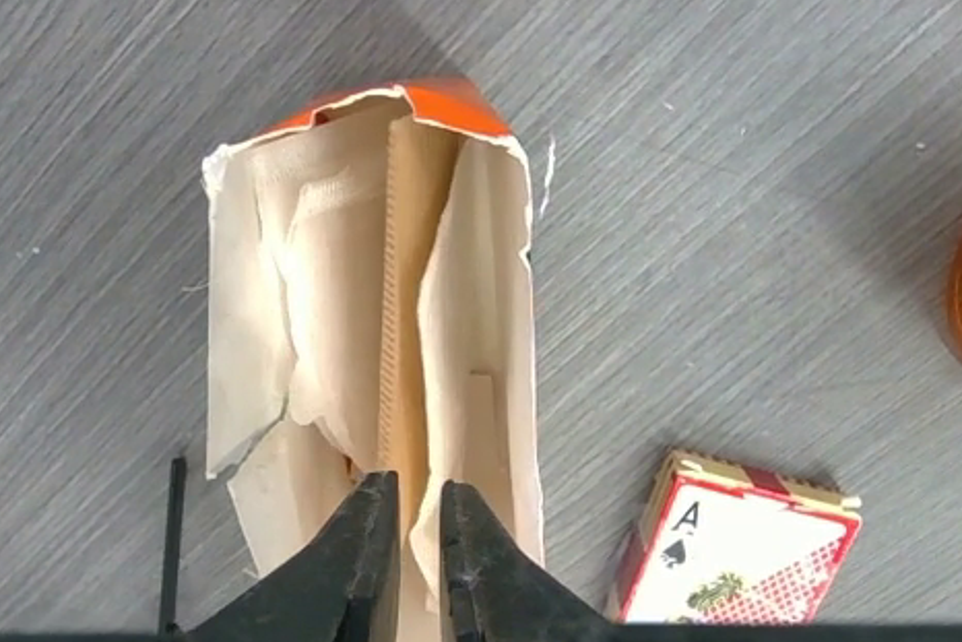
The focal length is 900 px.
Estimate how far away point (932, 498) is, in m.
0.316
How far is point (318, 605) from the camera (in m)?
0.088
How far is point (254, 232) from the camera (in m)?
0.169
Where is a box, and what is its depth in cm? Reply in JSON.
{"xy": [742, 535], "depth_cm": 30.4}
